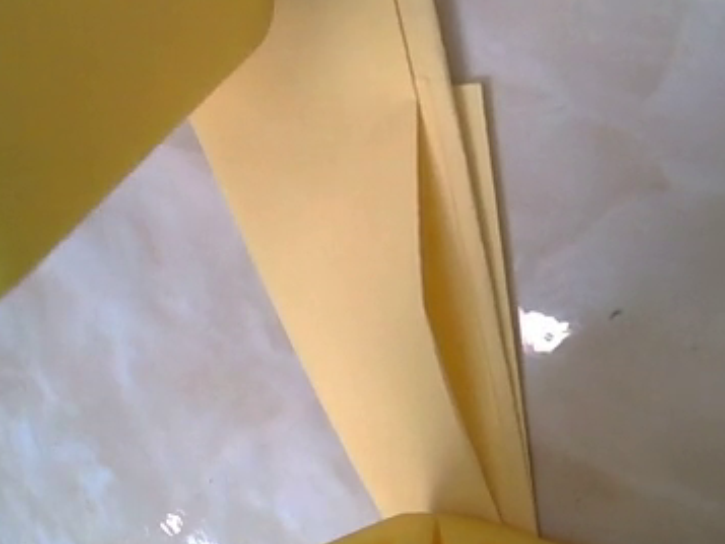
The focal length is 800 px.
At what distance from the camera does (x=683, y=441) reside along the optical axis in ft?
0.224

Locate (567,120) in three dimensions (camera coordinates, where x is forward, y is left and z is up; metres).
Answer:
(0.068, -0.018, 0.013)

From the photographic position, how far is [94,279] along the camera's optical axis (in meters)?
0.135

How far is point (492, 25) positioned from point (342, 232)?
1.16 inches

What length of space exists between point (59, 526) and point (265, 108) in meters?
0.124

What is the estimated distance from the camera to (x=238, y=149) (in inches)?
3.81

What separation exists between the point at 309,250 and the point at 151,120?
3.2 centimetres

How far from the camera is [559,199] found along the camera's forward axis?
0.070m

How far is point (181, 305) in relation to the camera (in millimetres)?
118

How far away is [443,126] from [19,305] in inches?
4.42

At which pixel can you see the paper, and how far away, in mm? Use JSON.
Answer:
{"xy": [340, 224], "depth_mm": 89}

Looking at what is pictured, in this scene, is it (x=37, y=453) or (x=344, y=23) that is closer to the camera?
(x=344, y=23)

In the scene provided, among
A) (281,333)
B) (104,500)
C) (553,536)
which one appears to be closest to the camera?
(553,536)

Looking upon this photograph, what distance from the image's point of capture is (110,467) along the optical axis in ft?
0.493

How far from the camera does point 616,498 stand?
0.075 meters

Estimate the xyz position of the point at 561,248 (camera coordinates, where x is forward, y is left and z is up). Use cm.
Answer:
(7.2, -1.8, 0.2)

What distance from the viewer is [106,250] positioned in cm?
12.9

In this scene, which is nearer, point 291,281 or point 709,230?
point 709,230
